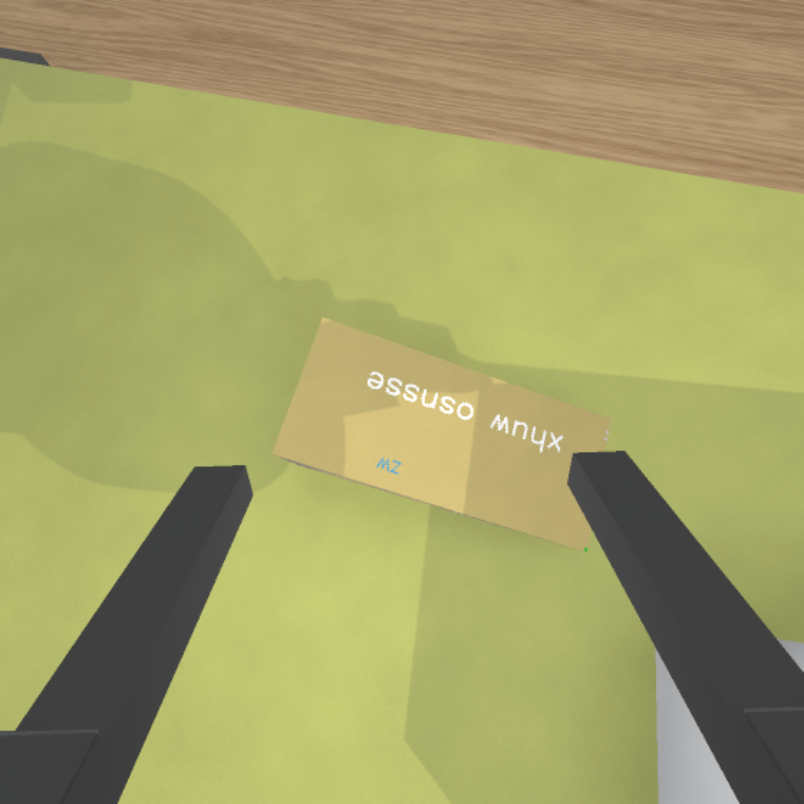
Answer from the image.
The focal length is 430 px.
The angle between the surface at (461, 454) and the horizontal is 15°.
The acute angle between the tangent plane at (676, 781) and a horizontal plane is 90°.
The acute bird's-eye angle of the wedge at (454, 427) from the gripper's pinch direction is 19°.
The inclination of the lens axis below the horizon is 74°.
